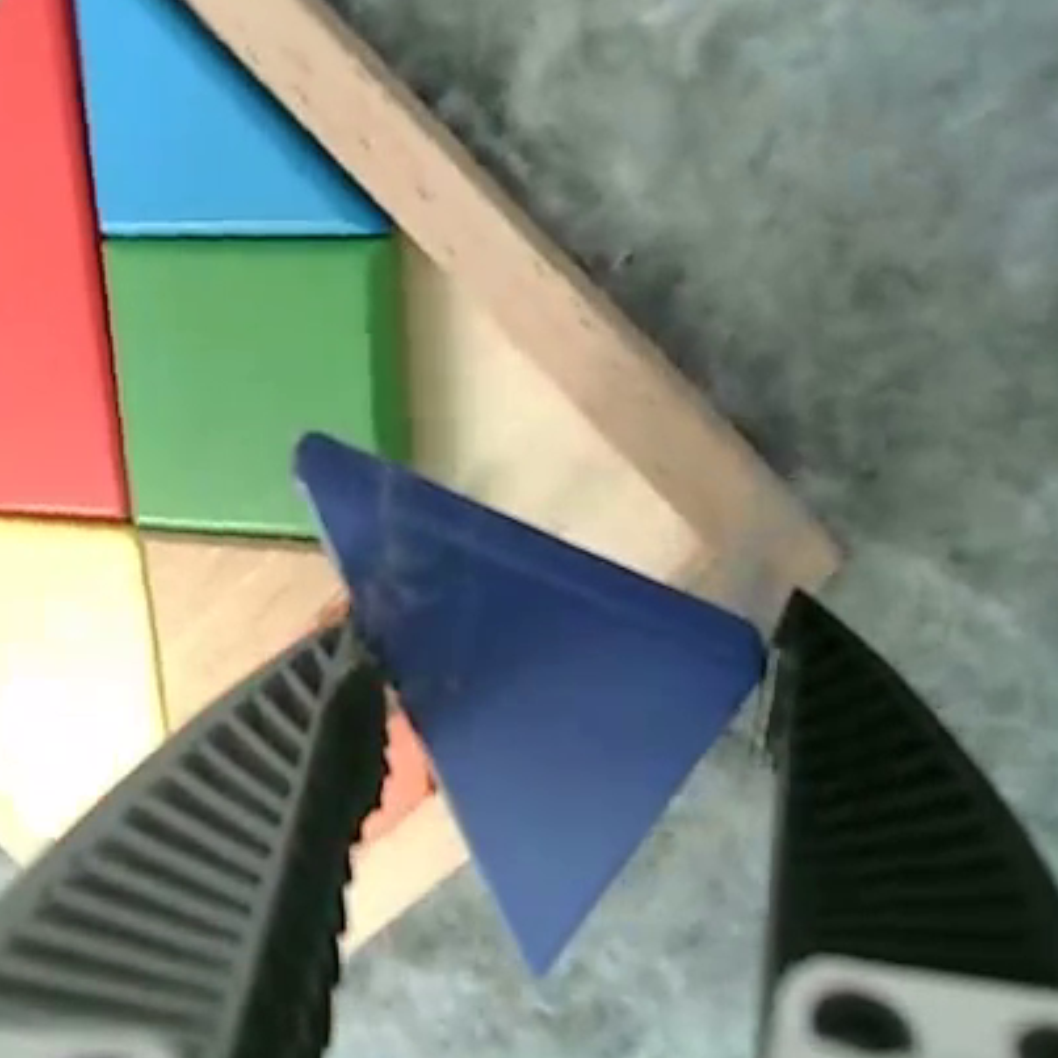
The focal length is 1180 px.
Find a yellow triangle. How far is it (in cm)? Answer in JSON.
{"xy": [1, 626], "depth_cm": 16.1}
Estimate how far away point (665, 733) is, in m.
0.12
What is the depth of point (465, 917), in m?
0.17
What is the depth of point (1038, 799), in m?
0.14
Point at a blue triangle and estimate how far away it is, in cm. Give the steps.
Location: (565, 683)
Opposite edges: (407, 713), (661, 586)
Apparent span = sqrt((661 - 407)**2 + (713 - 586)**2) = 284 px
Real span ~ 2.9 cm
Distance from the camera = focal length * real span / apparent span = 1180 * 2.9 / 284 = 12.0 cm
